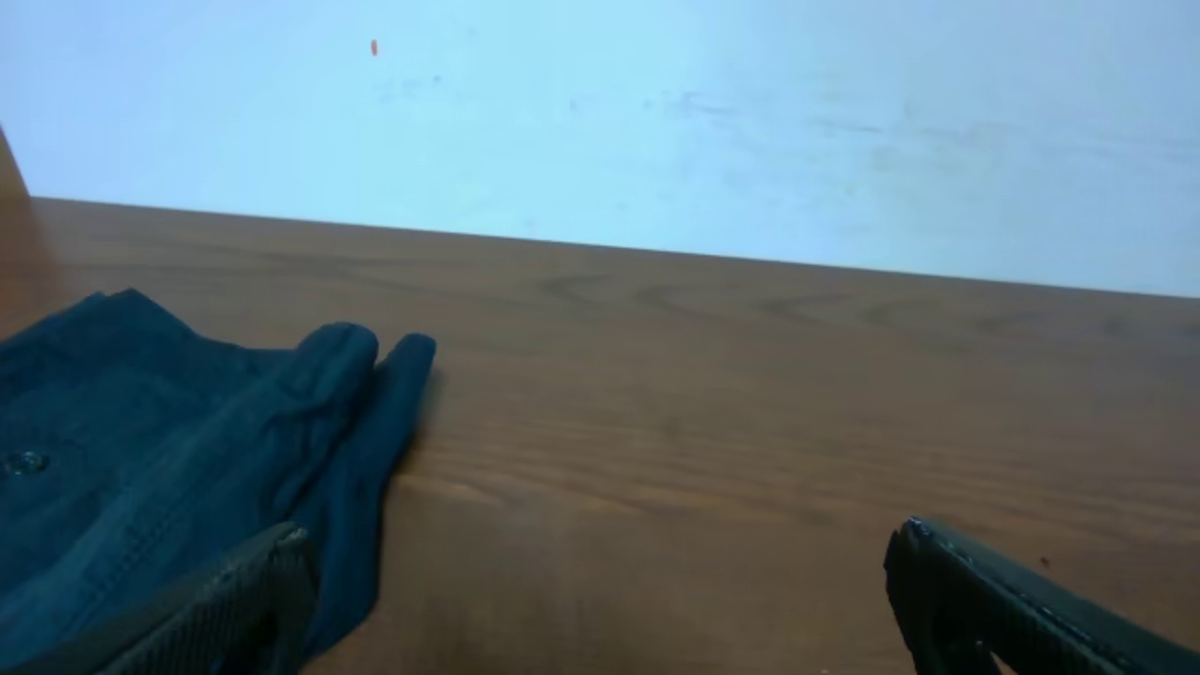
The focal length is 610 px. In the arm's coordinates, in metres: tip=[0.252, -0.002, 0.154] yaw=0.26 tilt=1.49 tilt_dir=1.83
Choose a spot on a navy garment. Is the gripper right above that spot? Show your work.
Navy garment: at (293, 411)
Going straight down, the gripper lands: below the picture
Gap right in the picture ≈ -0.132 m
Gap up in the picture ≈ 0.159 m
Picture right, in the arm's axes = (cos(yaw), sin(yaw)) = (cos(0.26), sin(0.26)) = (0.966, 0.257)
Picture up, in the arm's axes = (-sin(yaw), cos(yaw)) = (-0.257, 0.966)
Move = gap right × picture right + gap up × picture up = -0.132 × (0.966, 0.257) + 0.159 × (-0.257, 0.966) = (-0.168, 0.120) m
New position = tip + move = (0.252, -0.002) + (-0.168, 0.120) = (0.084, 0.118) m
Distance to move = √((-0.168)² + 0.120²) = 0.206 m
Lined up (within 0.02 m)? 0.206 ≥ 0.02, so no
